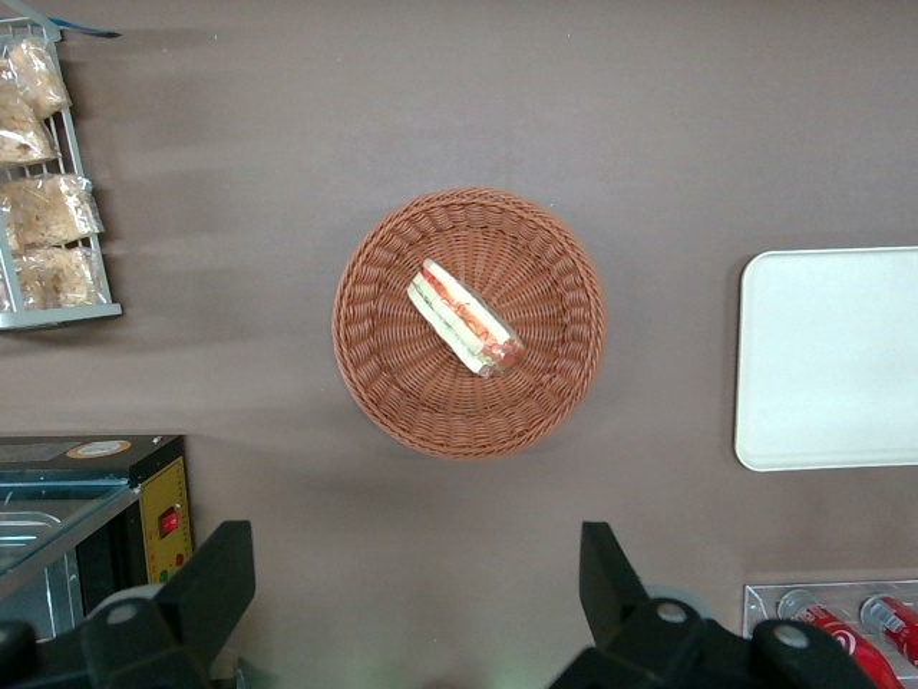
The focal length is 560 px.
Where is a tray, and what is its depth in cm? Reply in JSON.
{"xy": [826, 373], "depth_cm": 63.4}
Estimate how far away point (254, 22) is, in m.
0.57
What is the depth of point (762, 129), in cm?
59.2
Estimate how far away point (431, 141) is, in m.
0.59
